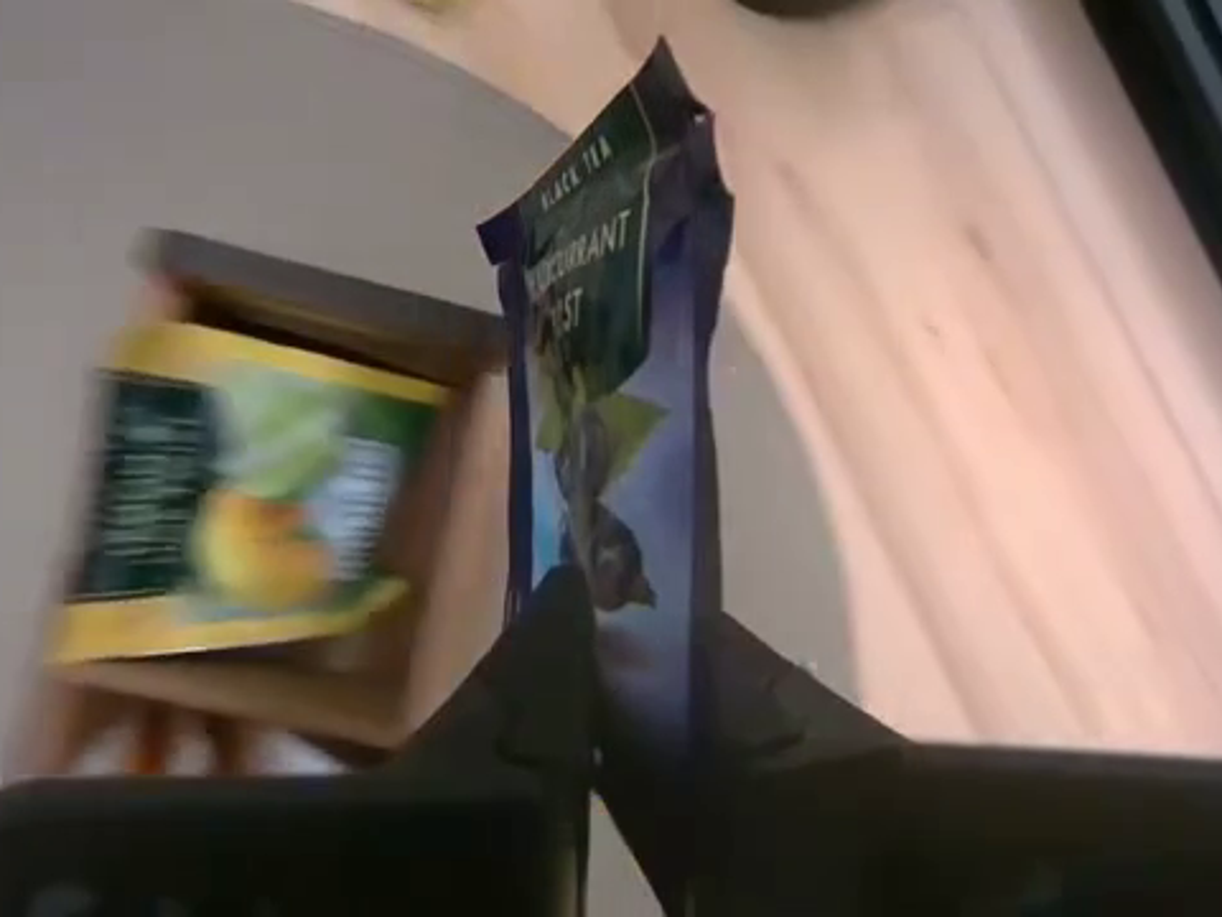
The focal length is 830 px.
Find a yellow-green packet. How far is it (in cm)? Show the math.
Position in the image: (263, 434)
Endpoints: (226, 648), (282, 347)
Apparent size = √((282 - 226)² + (648 - 347)²) = 306 px
Physical size ≈ 6.2 cm
Depth = focal length × physical size / apparent size = 830 × 6.2 / 306 = 16.8 cm
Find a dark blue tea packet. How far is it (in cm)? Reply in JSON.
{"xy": [609, 243], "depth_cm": 9.5}
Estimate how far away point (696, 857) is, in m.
0.071
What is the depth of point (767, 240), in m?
0.227
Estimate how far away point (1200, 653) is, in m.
0.237
